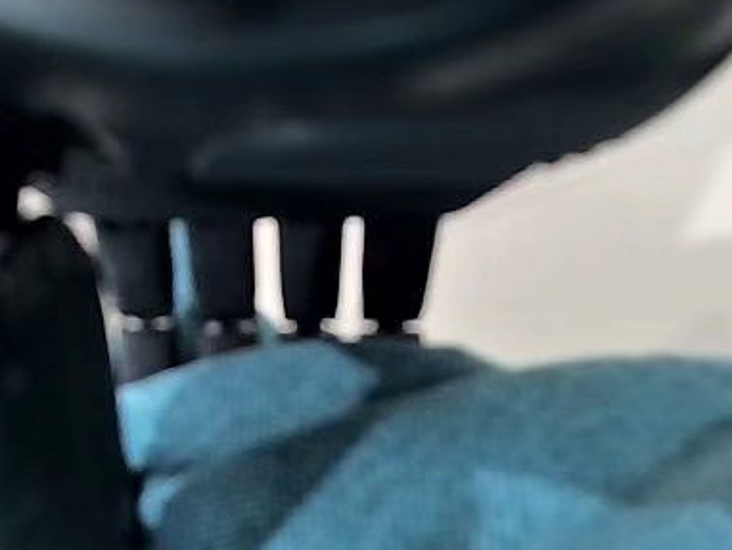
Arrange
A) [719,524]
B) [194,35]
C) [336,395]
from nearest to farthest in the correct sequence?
[194,35] < [719,524] < [336,395]

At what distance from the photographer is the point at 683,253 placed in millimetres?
275

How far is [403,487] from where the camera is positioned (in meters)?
0.085

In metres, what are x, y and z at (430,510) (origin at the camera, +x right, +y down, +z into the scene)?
(0.009, 0.034, 0.082)

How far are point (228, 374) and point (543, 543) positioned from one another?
0.198 ft

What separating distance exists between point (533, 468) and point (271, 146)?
0.059 meters

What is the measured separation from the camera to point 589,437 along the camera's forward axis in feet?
0.295

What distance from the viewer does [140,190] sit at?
7.5 centimetres

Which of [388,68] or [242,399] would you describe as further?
[242,399]

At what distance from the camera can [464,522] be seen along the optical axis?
0.262ft

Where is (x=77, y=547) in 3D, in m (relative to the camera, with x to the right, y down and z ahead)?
(-0.039, 0.037, 0.072)

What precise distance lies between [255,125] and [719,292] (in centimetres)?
25.9

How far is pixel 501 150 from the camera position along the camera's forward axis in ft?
0.237

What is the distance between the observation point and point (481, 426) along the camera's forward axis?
0.091 meters

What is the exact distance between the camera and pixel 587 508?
8.0cm

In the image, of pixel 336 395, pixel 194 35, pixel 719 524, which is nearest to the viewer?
pixel 194 35

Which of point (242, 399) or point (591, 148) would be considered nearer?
point (591, 148)

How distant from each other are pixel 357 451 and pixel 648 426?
0.146 ft

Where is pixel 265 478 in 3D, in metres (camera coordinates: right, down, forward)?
(-0.015, 0.031, 0.085)

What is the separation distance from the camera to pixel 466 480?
8.3cm

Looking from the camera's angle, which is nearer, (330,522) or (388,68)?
(388,68)

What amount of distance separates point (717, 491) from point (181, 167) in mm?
81

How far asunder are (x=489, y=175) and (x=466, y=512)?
4.6cm
